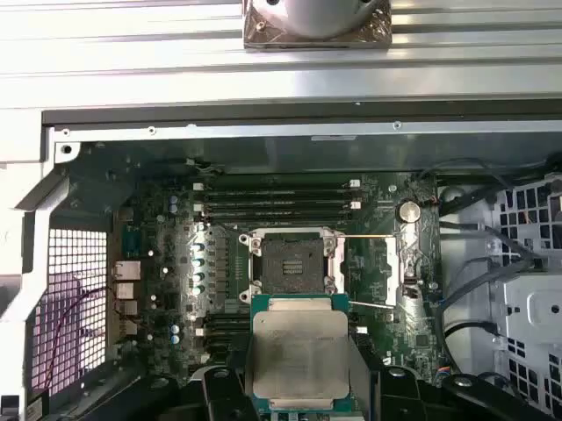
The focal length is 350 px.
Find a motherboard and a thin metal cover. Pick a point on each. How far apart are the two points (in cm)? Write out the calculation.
Motherboard: at (217, 239), depth ≈ 33.7 cm
Thin metal cover: at (301, 361), depth ≈ 15.5 cm
Gap in the image plane ≈ 8.1 cm
Depth gap = 33.7 - 15.5 = 18.2 cm
Straight-line distance = √(gap in the image plane² + depth gap²) = √(8.1² + 18.2²) = 19.9 cm
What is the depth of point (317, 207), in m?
0.34
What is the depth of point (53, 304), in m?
0.23
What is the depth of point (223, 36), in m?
0.38
